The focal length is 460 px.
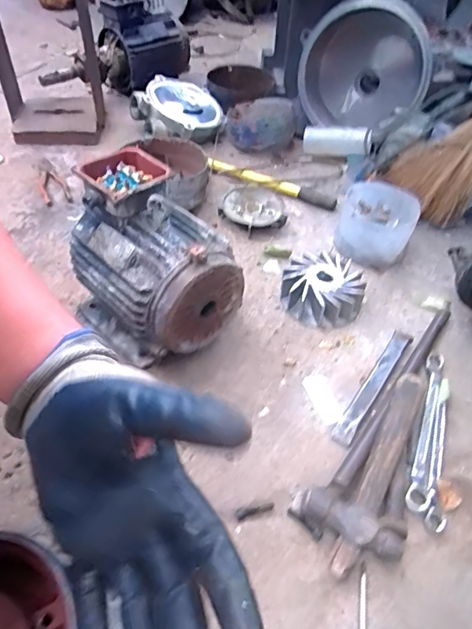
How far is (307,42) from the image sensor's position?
1219 mm

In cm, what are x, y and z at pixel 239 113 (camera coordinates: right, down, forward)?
(1.0, -54.7, 126.2)

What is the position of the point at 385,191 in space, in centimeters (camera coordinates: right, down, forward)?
(30.8, -25.5, 95.9)

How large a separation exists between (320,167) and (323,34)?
0.330m

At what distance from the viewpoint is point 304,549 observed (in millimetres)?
535

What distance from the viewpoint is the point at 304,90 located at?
1.269 m

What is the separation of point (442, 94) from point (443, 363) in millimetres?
737

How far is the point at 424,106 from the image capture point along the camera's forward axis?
1.159 m

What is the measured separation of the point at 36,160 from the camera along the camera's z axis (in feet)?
3.723

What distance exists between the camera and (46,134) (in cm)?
121.9

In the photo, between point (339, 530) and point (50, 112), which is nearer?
point (339, 530)

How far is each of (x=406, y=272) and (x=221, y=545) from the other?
31.09 inches

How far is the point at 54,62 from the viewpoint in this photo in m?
1.758

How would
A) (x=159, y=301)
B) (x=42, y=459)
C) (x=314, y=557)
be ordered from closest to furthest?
(x=42, y=459) < (x=314, y=557) < (x=159, y=301)

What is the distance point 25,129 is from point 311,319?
37.23 inches

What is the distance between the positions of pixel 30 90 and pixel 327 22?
0.926 meters

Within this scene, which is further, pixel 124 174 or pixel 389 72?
pixel 389 72

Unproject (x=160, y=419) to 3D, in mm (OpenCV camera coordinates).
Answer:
(-39, 54, 241)

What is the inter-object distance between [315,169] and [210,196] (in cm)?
32.3

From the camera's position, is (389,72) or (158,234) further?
(389,72)

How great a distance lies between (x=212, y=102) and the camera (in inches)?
50.31

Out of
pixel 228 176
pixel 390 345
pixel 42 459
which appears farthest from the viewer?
pixel 228 176

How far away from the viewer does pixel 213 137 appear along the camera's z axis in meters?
1.272
